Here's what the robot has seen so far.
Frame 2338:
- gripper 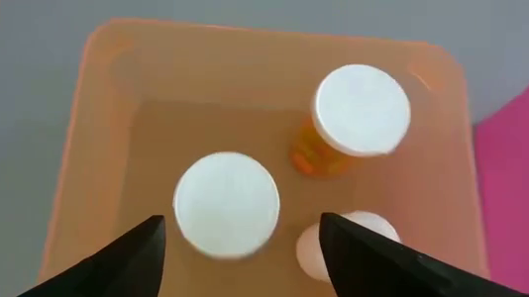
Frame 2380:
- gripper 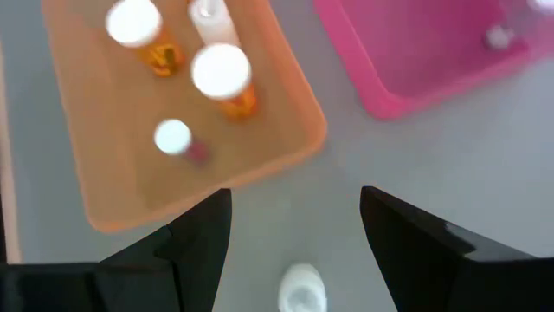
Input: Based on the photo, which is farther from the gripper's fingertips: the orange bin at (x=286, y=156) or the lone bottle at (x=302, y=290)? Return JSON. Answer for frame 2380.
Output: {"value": "orange bin"}
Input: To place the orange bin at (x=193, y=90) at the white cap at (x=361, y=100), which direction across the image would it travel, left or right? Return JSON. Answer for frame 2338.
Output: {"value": "right"}
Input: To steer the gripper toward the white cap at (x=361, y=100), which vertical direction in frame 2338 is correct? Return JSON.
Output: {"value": "up"}
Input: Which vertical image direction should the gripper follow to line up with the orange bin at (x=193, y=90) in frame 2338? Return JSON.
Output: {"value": "up"}
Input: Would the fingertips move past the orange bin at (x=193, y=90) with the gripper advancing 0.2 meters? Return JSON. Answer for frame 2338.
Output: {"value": true}
